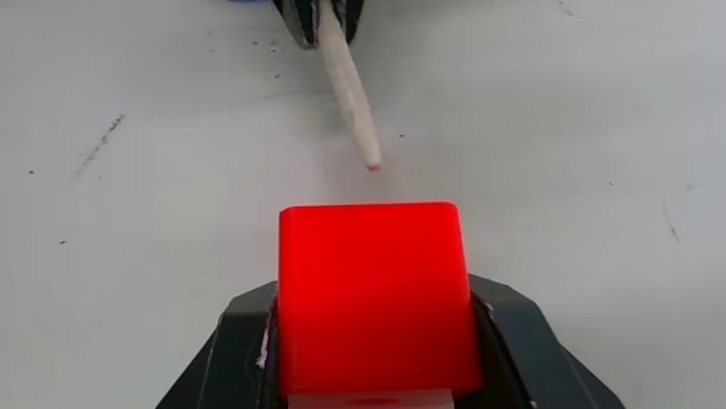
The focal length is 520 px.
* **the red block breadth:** 28 millimeters.
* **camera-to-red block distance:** 76 millimeters.
